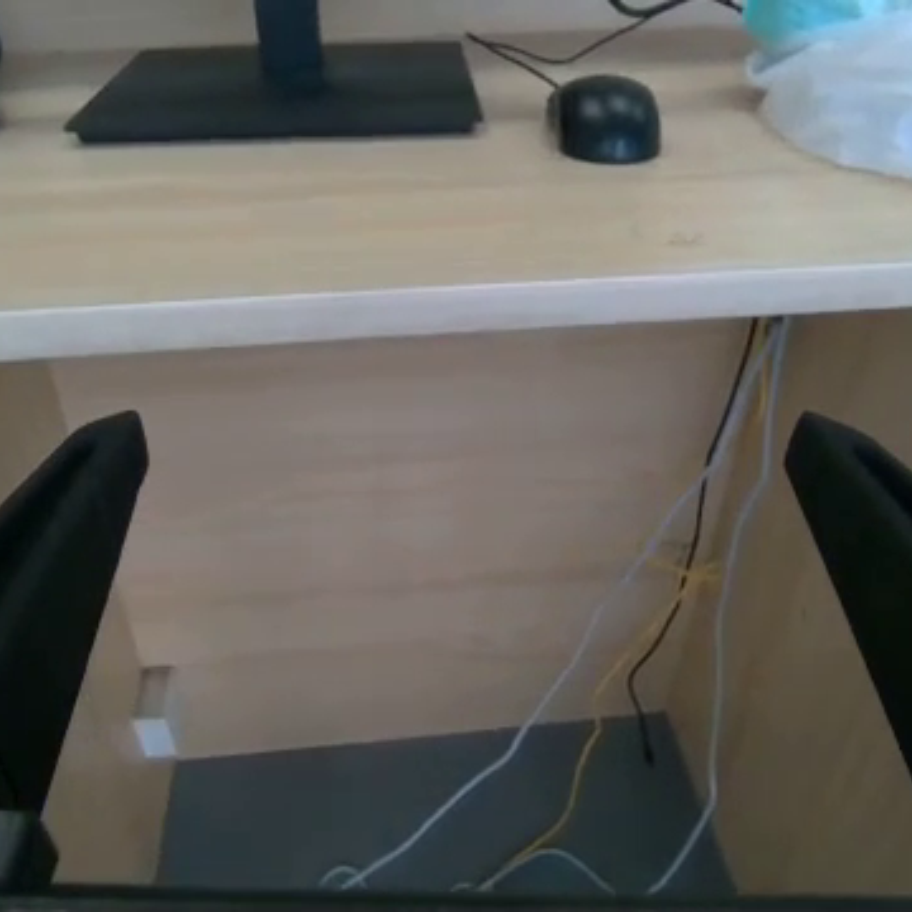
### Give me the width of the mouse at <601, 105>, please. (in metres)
0.056

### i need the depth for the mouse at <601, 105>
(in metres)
0.408

